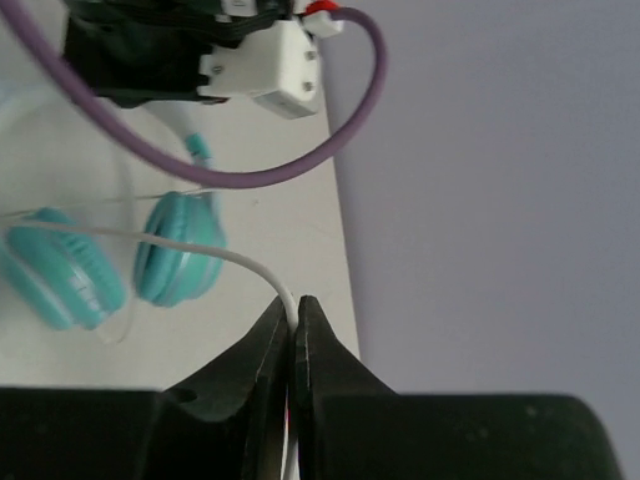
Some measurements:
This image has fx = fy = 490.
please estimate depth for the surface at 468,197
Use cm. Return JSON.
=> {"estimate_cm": 63.2}
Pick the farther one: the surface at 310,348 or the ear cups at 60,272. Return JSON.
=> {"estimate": "ear cups at 60,272"}
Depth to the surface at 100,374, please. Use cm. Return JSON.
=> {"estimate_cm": 43.8}
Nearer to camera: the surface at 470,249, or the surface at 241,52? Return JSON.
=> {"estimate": "surface at 241,52"}
